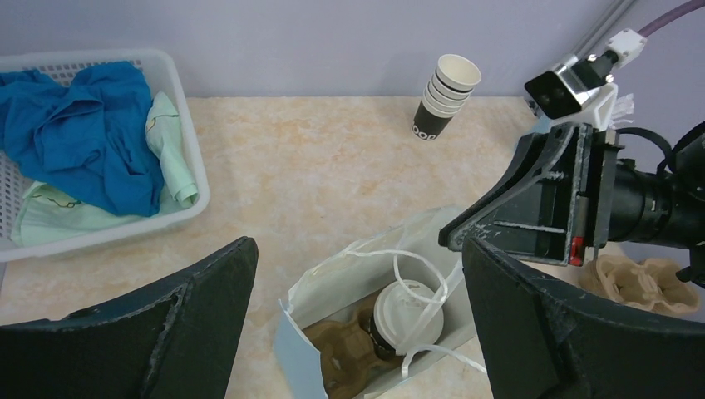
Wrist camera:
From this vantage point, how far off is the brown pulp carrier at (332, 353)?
52.5 cm

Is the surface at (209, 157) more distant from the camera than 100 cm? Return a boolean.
false

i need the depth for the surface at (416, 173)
76.2 cm

